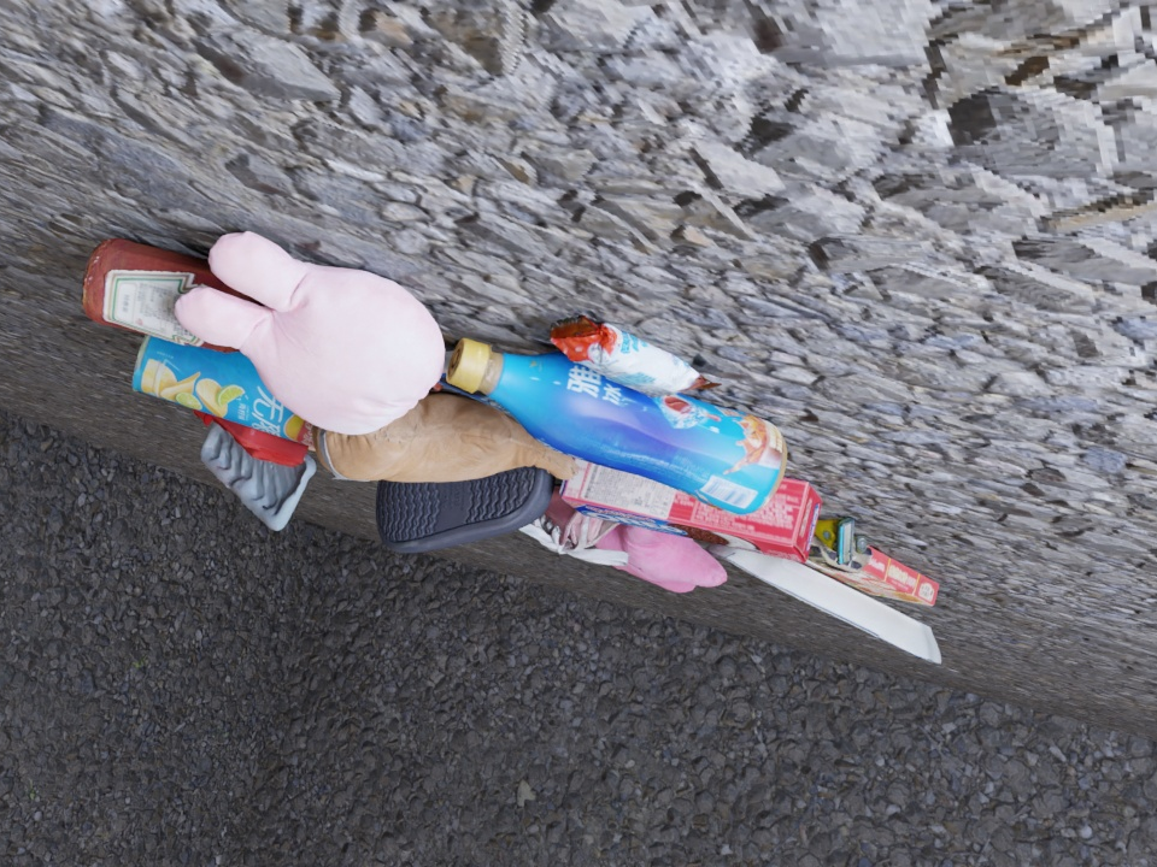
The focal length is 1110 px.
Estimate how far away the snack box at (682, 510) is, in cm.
92.5
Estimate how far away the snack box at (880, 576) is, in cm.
112.1
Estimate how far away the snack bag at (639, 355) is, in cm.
62.9
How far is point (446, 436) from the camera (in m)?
0.88
